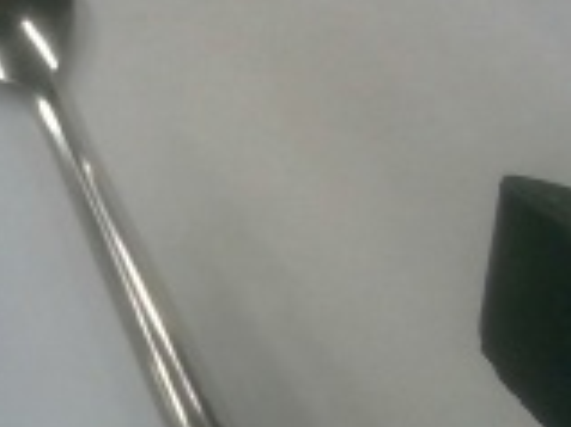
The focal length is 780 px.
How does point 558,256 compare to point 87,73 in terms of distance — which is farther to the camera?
point 87,73

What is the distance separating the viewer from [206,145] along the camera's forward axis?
0.622 ft

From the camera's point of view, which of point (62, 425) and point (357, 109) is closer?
point (62, 425)

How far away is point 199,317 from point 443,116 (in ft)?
0.254

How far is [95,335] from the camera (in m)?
0.168

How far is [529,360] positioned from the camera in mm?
98

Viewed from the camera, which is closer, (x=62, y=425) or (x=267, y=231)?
(x=62, y=425)

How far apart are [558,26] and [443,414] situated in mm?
105

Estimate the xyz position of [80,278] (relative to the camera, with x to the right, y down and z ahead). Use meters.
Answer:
(-0.047, 0.015, 0.174)

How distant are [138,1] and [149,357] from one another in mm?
97

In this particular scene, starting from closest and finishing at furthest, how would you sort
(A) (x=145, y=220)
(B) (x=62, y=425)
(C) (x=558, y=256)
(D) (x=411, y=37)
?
1. (C) (x=558, y=256)
2. (B) (x=62, y=425)
3. (A) (x=145, y=220)
4. (D) (x=411, y=37)

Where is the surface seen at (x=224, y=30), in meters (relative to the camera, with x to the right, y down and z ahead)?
(-0.016, -0.048, 0.204)

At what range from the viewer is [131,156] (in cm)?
18.7

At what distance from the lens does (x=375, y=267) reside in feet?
0.589

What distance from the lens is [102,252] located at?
0.177 m

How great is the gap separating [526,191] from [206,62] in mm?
118

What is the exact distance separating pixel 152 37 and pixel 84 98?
0.99 inches

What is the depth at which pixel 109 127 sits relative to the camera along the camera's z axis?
190mm

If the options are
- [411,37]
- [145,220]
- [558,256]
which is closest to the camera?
[558,256]

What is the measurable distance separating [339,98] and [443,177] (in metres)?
0.031

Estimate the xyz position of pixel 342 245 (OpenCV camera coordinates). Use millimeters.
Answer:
(12, 7, 181)

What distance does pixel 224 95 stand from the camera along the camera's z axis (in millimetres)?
196

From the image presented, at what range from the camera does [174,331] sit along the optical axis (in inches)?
6.71
